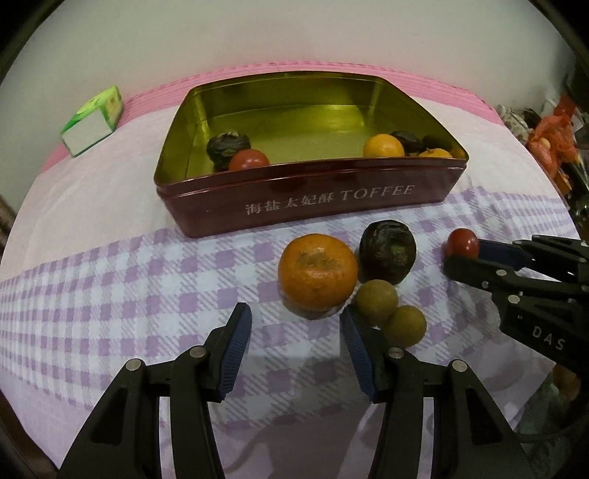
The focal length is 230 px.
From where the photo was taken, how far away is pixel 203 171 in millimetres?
181

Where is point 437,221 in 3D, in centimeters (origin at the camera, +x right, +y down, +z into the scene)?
(12.0, -2.3, 16.4)

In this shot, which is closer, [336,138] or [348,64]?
[336,138]

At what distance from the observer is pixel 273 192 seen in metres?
0.128

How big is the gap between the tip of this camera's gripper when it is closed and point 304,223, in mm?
59

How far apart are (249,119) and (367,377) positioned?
0.857ft

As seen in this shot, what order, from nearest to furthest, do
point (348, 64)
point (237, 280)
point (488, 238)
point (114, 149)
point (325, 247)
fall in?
point (325, 247) < point (237, 280) < point (488, 238) < point (114, 149) < point (348, 64)

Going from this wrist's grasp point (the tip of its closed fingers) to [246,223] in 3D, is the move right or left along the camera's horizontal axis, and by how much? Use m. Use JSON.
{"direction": "left", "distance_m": 0.032}

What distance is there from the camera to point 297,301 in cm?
10.7

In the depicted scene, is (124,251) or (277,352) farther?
(124,251)

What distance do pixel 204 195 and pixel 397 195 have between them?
0.434 ft

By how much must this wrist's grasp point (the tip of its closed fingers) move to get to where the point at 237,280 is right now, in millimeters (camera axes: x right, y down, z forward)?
(-35, -15, 5)

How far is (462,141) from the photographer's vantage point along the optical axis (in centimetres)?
24.4

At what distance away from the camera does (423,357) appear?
0.364 ft

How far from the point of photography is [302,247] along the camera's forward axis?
0.365 feet

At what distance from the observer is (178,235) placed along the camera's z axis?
0.490ft

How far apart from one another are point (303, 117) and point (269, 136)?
0.179 feet

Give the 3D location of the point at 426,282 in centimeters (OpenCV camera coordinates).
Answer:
(9.0, 2.4, 13.7)

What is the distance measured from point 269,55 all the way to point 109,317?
0.504 meters

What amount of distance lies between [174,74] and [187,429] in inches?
21.37

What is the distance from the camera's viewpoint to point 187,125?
0.591 feet

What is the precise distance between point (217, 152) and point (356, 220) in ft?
0.403

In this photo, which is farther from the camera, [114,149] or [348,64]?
[348,64]

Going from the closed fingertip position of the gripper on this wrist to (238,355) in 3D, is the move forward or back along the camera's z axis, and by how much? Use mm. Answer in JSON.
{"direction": "back", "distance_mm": 39}

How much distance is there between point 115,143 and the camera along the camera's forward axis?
8.86 inches

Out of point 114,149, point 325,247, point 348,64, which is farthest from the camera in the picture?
point 348,64

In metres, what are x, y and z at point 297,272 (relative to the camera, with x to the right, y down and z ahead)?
(0.001, 0.011, 0.105)
